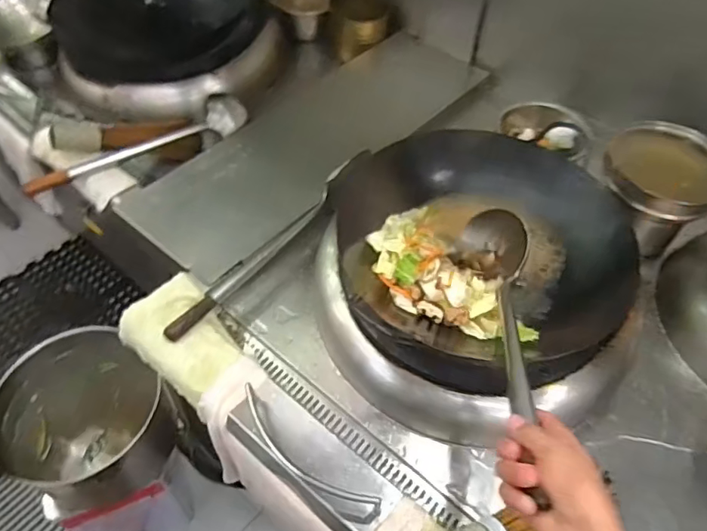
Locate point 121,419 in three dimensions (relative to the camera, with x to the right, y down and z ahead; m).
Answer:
(-0.450, 0.299, 1.060)

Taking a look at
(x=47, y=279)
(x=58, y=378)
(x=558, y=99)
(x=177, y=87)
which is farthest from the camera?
(x=47, y=279)

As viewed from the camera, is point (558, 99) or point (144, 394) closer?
point (144, 394)

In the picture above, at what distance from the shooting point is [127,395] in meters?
1.078

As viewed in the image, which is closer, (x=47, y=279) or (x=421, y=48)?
(x=421, y=48)

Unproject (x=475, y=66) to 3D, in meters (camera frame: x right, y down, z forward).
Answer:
(0.300, -0.490, 1.340)

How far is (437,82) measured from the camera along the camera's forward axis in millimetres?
1362

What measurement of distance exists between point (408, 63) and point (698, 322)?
862 mm

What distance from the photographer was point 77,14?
1220mm

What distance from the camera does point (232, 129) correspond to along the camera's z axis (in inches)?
45.93

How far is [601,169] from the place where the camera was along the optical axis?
0.973 m

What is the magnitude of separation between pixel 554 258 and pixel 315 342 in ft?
1.337

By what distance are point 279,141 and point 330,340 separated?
75.7 cm

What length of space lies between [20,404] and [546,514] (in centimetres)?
98.2

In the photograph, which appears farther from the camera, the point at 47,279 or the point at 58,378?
the point at 47,279

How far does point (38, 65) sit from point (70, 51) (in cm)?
16.0

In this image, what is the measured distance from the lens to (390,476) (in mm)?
792

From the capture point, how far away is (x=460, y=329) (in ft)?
2.579

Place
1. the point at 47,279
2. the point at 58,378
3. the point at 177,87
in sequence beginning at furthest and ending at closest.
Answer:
1. the point at 47,279
2. the point at 177,87
3. the point at 58,378

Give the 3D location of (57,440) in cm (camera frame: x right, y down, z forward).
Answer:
(-55.9, 33.0, 102.8)

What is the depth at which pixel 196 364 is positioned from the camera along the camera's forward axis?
0.825 meters

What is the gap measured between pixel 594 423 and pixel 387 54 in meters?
0.971

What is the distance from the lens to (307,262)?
100.0 centimetres
